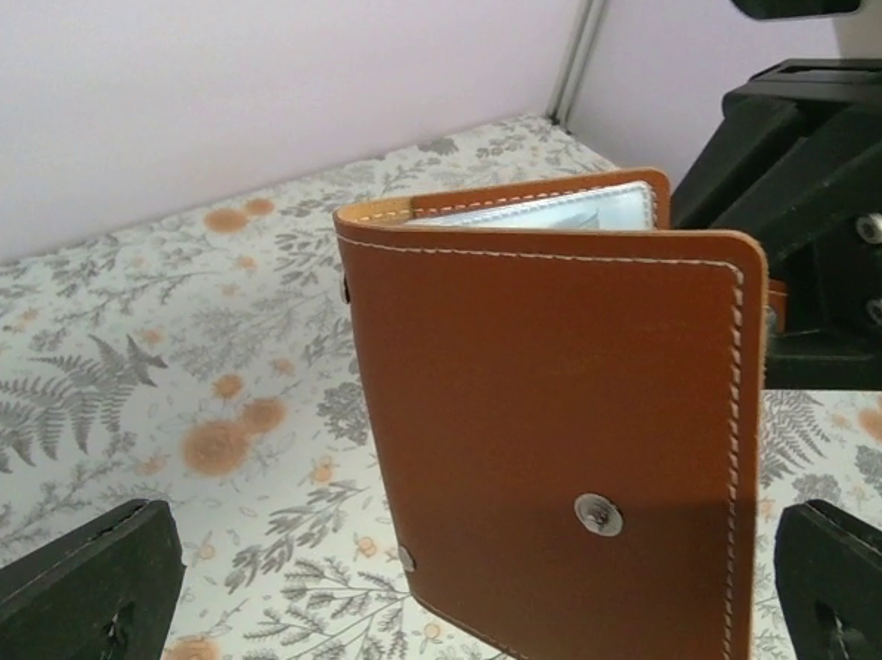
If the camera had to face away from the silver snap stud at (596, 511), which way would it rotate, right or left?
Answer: Left.
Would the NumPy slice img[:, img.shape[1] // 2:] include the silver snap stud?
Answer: Yes.
